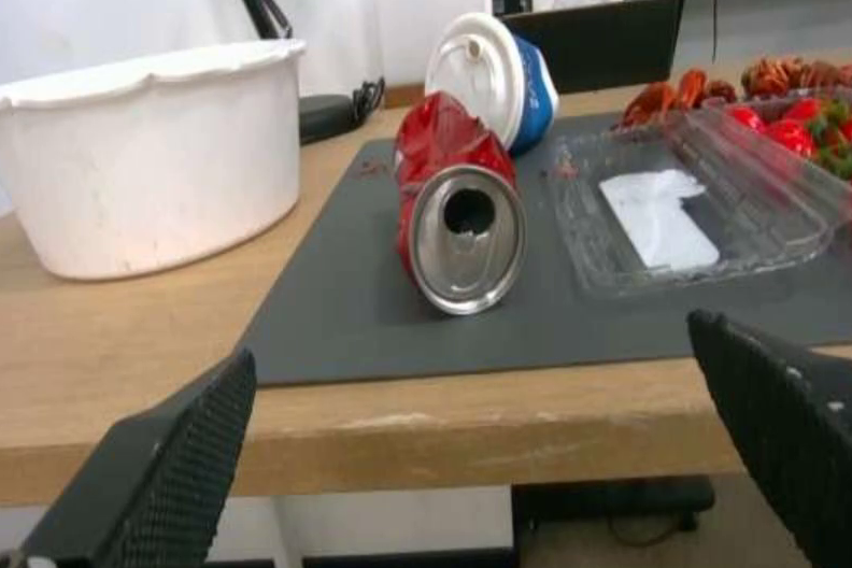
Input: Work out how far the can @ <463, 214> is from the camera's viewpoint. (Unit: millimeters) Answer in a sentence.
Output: From where the picture was taken, the can @ <463, 214> is about 242 mm away.
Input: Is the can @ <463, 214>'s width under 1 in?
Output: No
